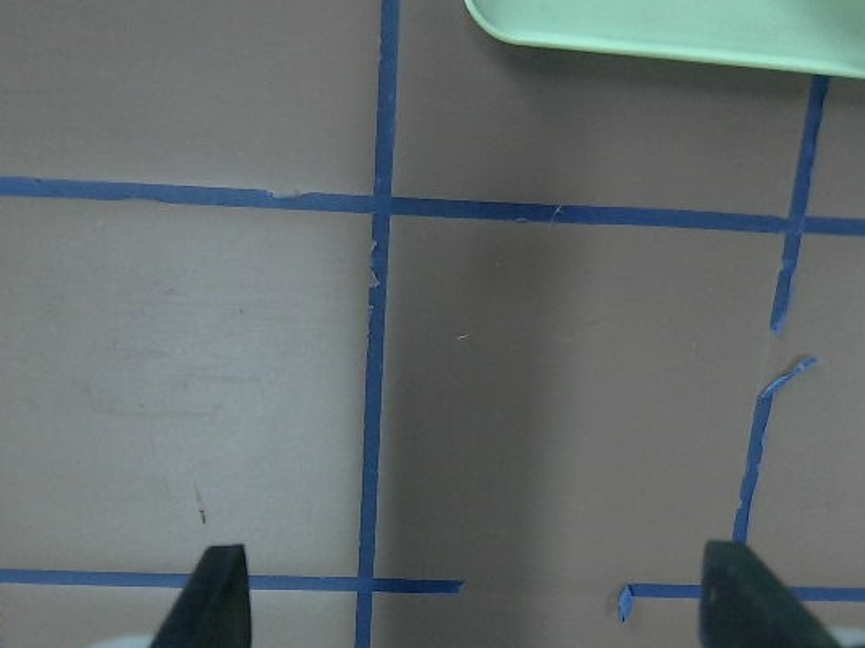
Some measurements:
Is the gripper more to the left than the tray at pixel (697,34) is? Yes.
Is the tray at pixel (697,34) beyond where the jaws end up after a 60 cm advance along their pointing direction? No.
